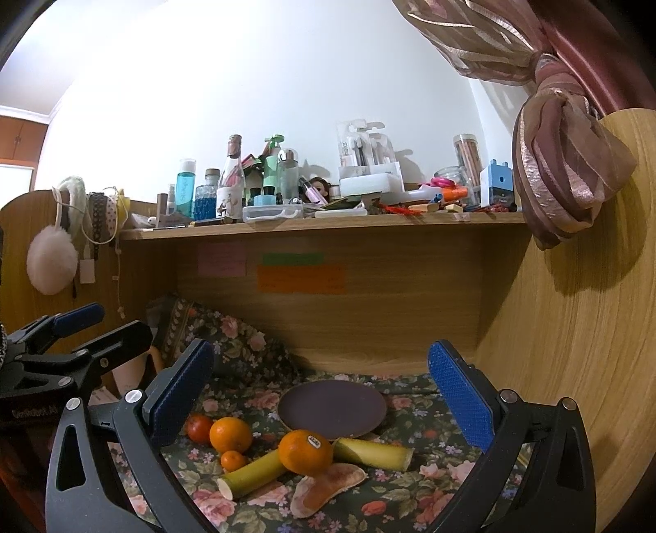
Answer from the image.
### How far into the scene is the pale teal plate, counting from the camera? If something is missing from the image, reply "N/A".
N/A

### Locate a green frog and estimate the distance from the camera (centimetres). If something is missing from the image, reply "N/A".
N/A

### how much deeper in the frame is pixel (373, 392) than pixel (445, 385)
Approx. 35 centimetres

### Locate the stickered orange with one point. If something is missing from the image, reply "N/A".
(306, 452)

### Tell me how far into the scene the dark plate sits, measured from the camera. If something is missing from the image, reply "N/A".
Approx. 42 centimetres

